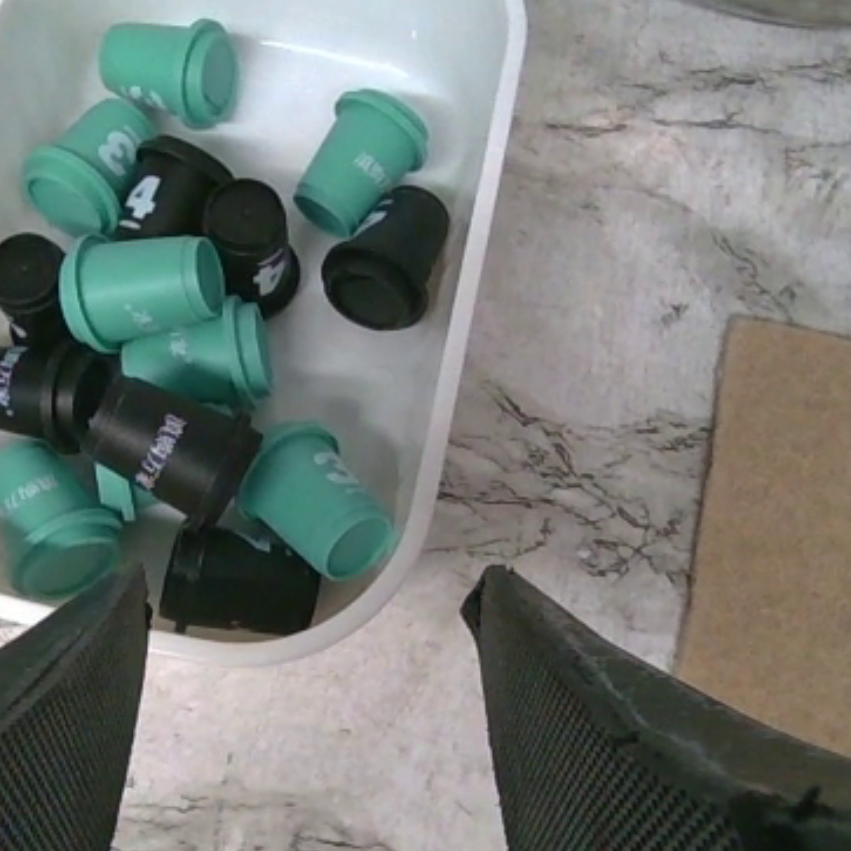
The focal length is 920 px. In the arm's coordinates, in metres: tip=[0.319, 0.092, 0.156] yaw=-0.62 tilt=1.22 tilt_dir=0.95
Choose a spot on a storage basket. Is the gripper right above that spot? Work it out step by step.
Storage basket: pixel (498, 59)
Where the gripper would land: (314, 701)
Gap right in the picture ≈ 0.057 m
Gap up in the picture ≈ 0.180 m
Picture right, in the arm's axes = (cos(yaw), sin(yaw)) = (cos(-0.62), sin(-0.62)) = (0.814, -0.581)
Picture up, in the arm's axes = (-sin(yaw), cos(yaw)) = (0.581, 0.814)
Move = gap right × picture right + gap up × picture up = 0.057 × (0.814, -0.581) + 0.180 × (0.581, 0.814) = (0.151, 0.113) m
Target = tip + move = (0.319, 0.092) + (0.151, 0.113) = (0.470, 0.205) m
Distance to move = √(0.151² + 0.113²) = 0.189 m
Lined up (within 0.02 m)? 0.189 ≥ 0.02, so no
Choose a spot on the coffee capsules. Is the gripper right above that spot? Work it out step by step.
Coffee capsules: pixel (181, 364)
Where the gripper would land: (314, 701)
Gap right in the picture ≈ -0.039 m
Gap up in the picture ≈ 0.095 m
Picture right, in the arm's axes = (cos(yaw), sin(yaw)) = (cos(-0.62), sin(-0.62)) = (0.814, -0.581)
Picture up, in the arm's axes = (-sin(yaw), cos(yaw)) = (0.581, 0.814)
Move = gap right × picture right + gap up × picture up = -0.039 × (0.814, -0.581) + 0.095 × (0.581, 0.814) = (0.023, 0.100) m
Target = tip + move = (0.319, 0.092) + (0.023, 0.100) = (0.342, 0.192) m
Distance to move = √(0.023² + 0.100²) = 0.103 m
Lined up (within 0.02 m)? 0.103 ≥ 0.02, so no
